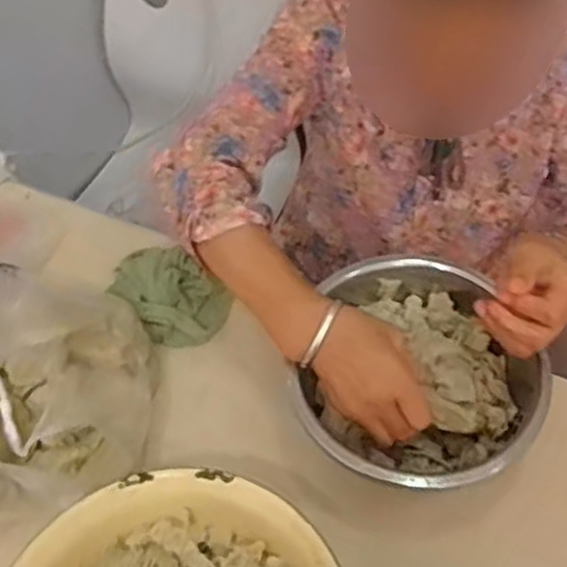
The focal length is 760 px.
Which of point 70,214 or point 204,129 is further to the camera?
point 70,214

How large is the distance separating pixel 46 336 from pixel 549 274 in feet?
1.483

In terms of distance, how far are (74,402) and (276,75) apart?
38.7 cm

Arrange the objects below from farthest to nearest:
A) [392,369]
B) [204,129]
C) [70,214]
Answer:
[70,214], [204,129], [392,369]

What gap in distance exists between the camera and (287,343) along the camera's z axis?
0.680m

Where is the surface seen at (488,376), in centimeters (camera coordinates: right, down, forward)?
(19.5, 8.7, 72.6)

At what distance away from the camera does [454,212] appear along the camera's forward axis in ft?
3.182

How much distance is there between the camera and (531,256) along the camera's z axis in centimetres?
67.3

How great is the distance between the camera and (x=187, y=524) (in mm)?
649

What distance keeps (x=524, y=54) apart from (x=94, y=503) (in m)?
0.572

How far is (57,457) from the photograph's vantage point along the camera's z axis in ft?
2.356

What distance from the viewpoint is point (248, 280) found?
0.709 meters

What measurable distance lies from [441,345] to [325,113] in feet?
1.026

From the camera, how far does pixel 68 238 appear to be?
2.969 feet

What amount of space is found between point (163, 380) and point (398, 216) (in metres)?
0.371

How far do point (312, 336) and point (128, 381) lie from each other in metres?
0.190

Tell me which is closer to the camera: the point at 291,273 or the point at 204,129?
the point at 291,273

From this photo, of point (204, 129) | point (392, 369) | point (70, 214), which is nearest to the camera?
point (392, 369)

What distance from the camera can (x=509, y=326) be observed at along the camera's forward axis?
64.2cm

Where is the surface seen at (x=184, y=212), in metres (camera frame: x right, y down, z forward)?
(-0.096, -0.069, 0.735)

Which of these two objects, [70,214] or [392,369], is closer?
[392,369]

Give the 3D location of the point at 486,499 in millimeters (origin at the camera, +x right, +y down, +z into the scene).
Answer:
(188, 198, 712)
